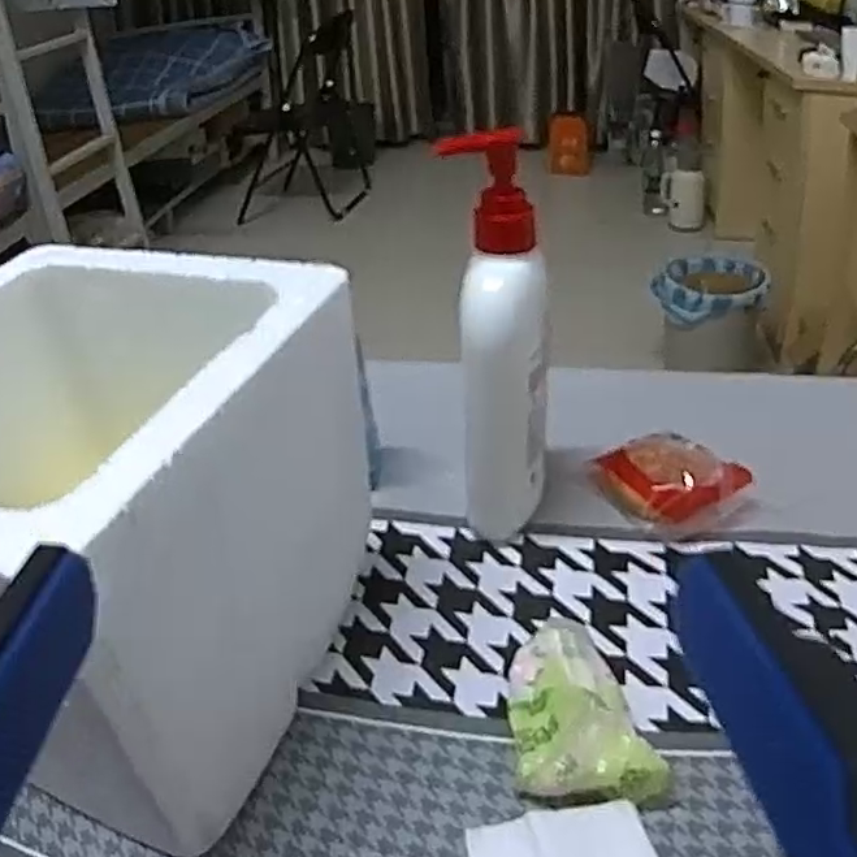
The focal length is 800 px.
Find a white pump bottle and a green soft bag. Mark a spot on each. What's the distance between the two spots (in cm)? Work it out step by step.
White pump bottle: at (503, 414), depth ~ 35.9 cm
Green soft bag: at (578, 721), depth ~ 25.8 cm
Gap in the image plane ~ 10.4 cm
Depth gap = 35.9 - 25.8 = 10.1 cm
Straight-line distance = sqrt(gap in the image plane**2 + depth gap**2) = sqrt(10.4**2 + 10.1**2) = 14.5 cm
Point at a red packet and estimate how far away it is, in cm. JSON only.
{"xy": [669, 477], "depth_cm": 38.6}
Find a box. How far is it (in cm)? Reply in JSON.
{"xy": [225, 516], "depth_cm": 23.8}
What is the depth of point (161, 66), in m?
3.236
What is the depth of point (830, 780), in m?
0.064
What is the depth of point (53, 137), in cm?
260.1
